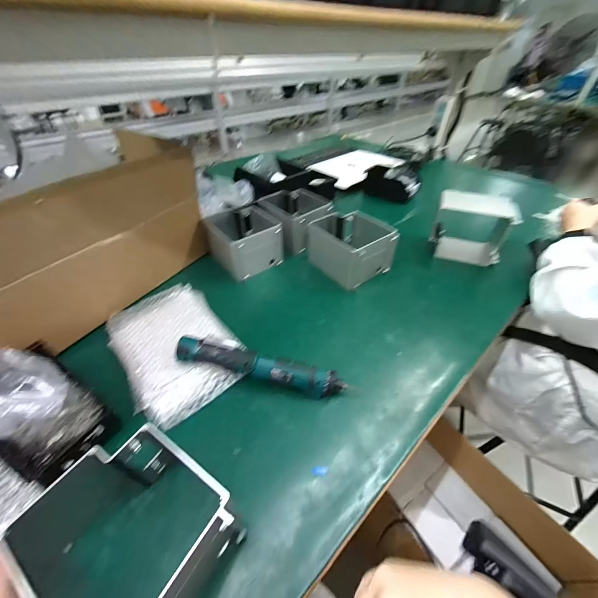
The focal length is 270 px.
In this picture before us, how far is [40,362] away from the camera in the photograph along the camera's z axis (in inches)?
13.34

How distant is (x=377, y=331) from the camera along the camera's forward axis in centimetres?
52.5

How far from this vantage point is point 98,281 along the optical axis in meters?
0.53

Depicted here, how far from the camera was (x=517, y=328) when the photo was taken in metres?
0.65

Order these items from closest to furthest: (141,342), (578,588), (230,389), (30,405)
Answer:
1. (30,405)
2. (230,389)
3. (141,342)
4. (578,588)

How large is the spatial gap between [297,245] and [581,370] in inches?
24.92

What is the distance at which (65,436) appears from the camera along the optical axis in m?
0.35

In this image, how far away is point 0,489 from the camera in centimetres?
31.9

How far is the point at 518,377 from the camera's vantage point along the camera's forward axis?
592mm

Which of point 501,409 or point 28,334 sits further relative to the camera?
point 501,409

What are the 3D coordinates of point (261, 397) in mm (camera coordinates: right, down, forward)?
(-57, 152, 421)

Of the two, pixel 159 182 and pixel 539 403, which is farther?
pixel 539 403

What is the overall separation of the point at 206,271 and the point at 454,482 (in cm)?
93.0

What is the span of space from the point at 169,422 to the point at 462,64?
1403mm

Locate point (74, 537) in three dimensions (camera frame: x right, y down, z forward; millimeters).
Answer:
(-246, 261, 297)

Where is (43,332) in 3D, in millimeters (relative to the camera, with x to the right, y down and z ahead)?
(-473, 62, 502)

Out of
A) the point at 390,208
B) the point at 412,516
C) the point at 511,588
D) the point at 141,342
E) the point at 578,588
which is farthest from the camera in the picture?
the point at 390,208

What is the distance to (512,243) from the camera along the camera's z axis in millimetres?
661

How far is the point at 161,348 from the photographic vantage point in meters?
0.46

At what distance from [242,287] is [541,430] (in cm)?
73.9

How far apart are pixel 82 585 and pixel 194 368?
0.24 m

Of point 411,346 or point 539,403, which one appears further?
point 539,403

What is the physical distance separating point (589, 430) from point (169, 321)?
869 millimetres
